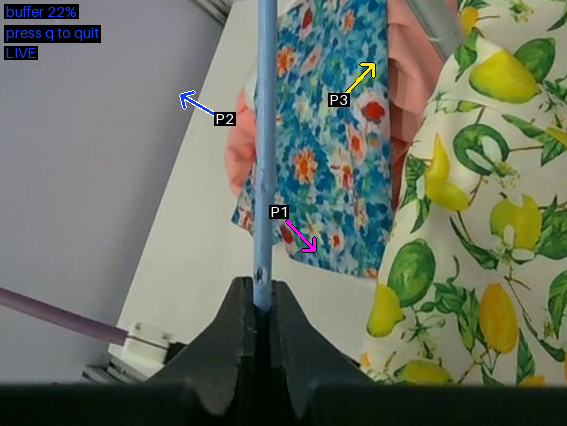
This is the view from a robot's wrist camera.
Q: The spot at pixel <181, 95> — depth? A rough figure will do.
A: ~104 cm
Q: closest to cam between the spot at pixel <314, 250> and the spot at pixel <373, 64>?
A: the spot at pixel <373, 64>
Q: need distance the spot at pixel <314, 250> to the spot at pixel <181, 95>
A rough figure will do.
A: ~56 cm
